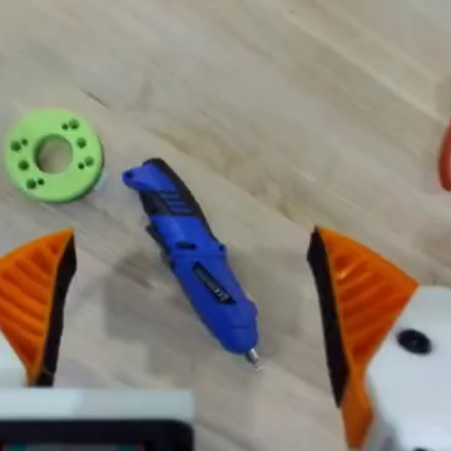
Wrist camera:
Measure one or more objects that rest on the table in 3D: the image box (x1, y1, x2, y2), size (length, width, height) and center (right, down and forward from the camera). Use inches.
blue electric screwdriver: [123, 158, 259, 367]; [8.1, 2.0, 2.2]; [-1.1, 1.3, 17.1] in
green object: [5, 109, 104, 203]; [3.4, 3.4, 0.8]; [-6.4, -2.6, 16.8] in

